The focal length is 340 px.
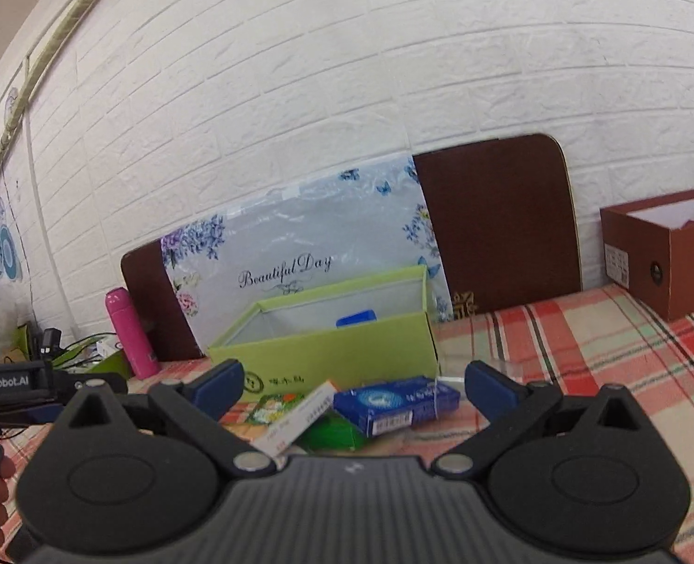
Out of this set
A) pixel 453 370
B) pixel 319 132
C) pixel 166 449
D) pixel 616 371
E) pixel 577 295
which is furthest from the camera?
pixel 319 132

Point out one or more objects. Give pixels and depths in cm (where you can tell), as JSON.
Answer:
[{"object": "lime-green open box", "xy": [333, 348], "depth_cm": 36.8}, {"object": "white barcode carton", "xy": [300, 416], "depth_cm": 28.2}, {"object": "brown box", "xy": [668, 251]}, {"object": "pink bottle", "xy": [130, 332], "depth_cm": 61.4}, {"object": "green pack", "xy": [329, 433], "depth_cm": 27.5}, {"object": "blue cube", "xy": [355, 318]}]

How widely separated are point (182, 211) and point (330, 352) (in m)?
0.418

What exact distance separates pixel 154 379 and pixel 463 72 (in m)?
0.763

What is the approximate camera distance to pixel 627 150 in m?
0.371

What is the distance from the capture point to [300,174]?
514mm

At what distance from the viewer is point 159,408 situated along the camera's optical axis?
73 millimetres

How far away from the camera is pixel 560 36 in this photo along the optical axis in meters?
0.344

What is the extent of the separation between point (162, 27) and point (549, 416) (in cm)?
79.8

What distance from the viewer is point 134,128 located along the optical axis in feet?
1.841

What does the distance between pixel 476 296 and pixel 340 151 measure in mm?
292

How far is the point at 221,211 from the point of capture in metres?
0.552

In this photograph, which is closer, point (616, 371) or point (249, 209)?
point (616, 371)

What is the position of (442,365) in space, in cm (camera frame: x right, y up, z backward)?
(10.9, -9.6, -37.9)

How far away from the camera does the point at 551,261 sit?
0.435m

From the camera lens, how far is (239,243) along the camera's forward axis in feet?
1.799

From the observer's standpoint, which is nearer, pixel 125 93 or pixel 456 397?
pixel 456 397

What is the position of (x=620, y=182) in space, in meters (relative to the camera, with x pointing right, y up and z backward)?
(0.417, 0.151, -0.391)
